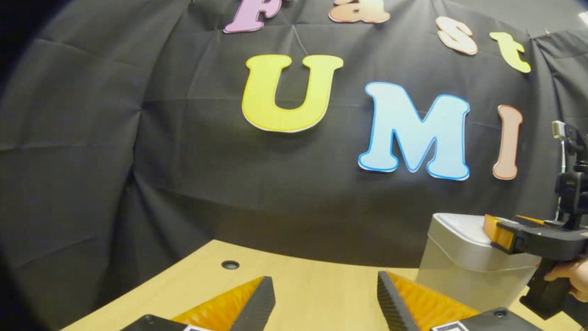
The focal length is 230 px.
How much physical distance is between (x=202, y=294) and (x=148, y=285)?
162 millimetres

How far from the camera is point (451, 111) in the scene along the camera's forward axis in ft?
2.146

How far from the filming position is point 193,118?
84.4 centimetres

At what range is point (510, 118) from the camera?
23.16 inches

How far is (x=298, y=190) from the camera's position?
758 mm

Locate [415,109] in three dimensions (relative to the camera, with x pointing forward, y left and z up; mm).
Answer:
(687, -417, 234)

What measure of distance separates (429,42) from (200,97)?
3.252 ft

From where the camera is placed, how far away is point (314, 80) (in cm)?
76.3

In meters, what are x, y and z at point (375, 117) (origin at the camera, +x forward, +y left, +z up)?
(0.702, -0.268, 0.186)

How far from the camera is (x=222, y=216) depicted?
80.9 centimetres

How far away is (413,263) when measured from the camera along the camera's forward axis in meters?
0.674

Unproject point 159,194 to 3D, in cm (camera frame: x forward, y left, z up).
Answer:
(86.5, 59.7, -13.1)

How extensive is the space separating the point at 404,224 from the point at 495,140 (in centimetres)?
54.9

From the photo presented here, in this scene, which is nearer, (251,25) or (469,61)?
(469,61)

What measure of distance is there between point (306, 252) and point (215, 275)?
0.335 meters

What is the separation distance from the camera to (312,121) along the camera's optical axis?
0.758m

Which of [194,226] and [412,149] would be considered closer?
[412,149]

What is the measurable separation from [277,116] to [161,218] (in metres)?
0.708

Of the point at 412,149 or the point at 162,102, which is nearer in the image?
the point at 412,149

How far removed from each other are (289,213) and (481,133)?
80.9 centimetres

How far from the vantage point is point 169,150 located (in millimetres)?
860
